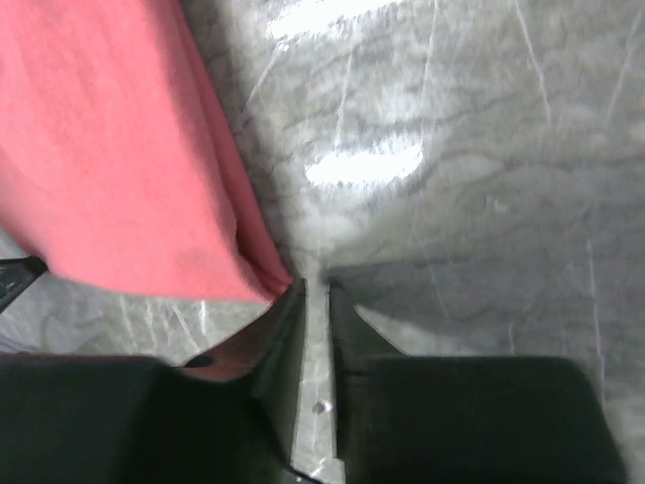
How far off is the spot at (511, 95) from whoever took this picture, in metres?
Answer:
Depth: 0.091 m.
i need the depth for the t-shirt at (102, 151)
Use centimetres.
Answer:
16.0 cm or so.
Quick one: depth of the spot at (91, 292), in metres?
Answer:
0.293 m from the camera.
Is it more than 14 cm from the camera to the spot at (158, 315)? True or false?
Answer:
true
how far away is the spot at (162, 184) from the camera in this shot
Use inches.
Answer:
6.0 in or so.
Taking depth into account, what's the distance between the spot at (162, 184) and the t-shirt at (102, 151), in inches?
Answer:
Estimated: 1.3 in.
